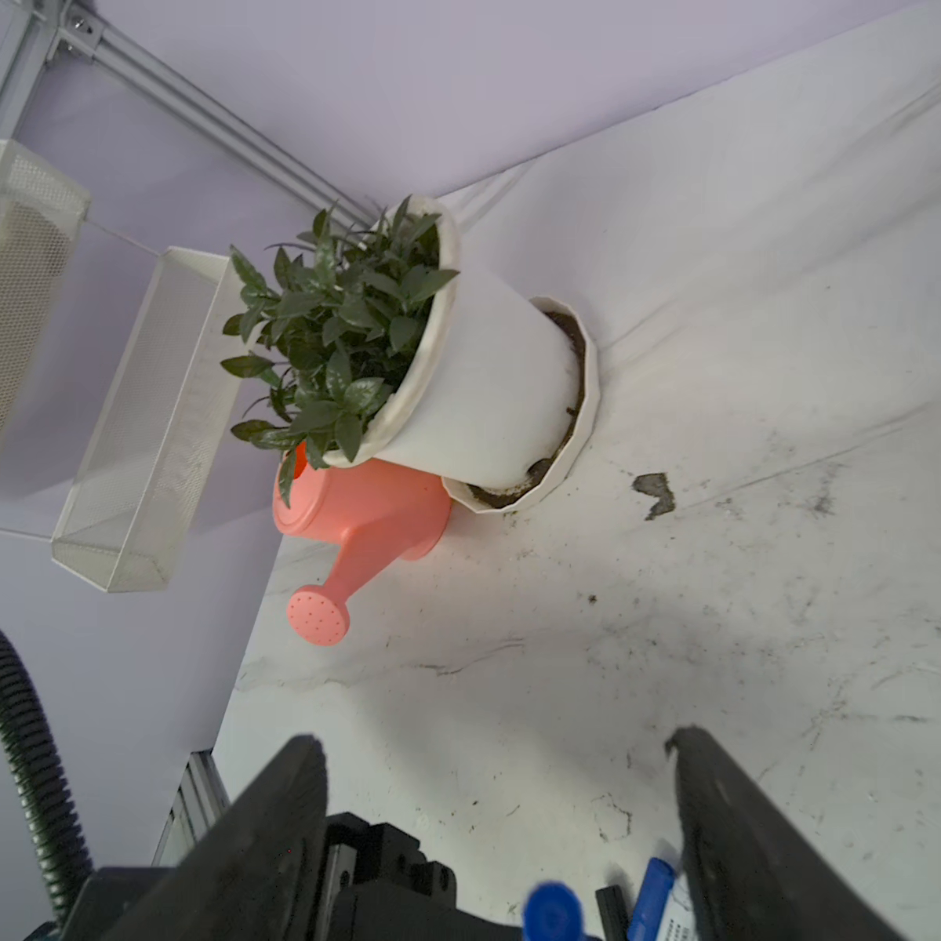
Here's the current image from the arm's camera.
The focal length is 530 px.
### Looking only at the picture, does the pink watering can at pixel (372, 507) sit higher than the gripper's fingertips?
Yes

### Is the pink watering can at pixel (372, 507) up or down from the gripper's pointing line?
Down

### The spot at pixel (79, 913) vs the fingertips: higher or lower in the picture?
Lower

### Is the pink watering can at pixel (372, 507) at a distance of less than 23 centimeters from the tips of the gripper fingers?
No

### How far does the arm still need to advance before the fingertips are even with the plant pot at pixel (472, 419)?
23.3 centimeters

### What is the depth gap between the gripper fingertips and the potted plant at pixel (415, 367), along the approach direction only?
20.1 centimeters

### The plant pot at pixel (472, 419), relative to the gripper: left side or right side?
Left

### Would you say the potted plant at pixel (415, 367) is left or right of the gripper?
Left

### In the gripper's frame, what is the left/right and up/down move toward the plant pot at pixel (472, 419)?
1.4 centimeters left, 3.4 centimeters down

